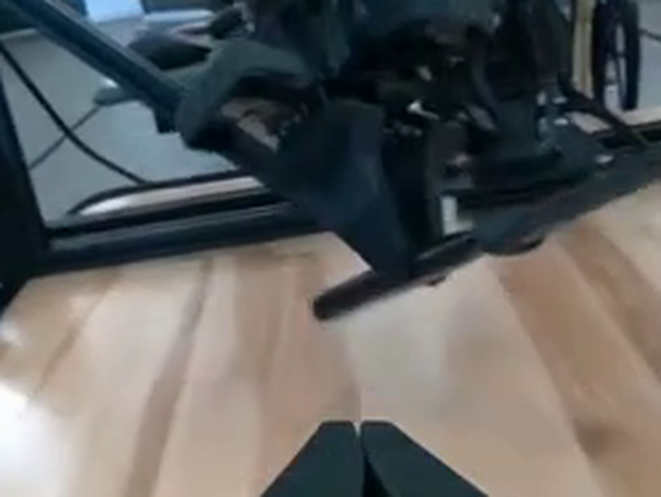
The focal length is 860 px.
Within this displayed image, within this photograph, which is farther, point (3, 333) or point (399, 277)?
point (3, 333)

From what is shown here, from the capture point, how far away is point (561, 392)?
384mm

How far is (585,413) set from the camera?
36.6cm

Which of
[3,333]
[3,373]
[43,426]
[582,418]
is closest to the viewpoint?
[582,418]

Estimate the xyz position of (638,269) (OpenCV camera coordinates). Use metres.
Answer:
(0.169, 0.013, 0.486)

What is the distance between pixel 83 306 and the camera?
1.833 feet

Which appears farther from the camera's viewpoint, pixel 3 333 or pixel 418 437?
pixel 3 333

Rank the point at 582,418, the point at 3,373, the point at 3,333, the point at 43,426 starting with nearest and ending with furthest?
the point at 582,418 → the point at 43,426 → the point at 3,373 → the point at 3,333

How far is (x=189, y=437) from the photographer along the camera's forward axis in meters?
0.394

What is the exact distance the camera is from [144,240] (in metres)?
0.623

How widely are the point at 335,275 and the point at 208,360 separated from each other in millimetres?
114

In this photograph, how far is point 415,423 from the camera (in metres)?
0.377

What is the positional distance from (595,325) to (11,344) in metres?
0.342

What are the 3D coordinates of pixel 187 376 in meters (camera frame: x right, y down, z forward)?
(-0.076, 0.068, 0.450)

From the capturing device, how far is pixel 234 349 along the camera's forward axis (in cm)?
46.9

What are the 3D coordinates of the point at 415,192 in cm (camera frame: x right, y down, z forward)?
(3.7, -2.4, 38.6)

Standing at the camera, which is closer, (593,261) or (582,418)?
(582,418)

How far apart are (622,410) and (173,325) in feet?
0.859

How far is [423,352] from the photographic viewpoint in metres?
0.435

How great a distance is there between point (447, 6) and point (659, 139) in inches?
13.04

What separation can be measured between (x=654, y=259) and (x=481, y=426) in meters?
0.188

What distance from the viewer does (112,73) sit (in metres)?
0.576

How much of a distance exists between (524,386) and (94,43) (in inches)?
14.22
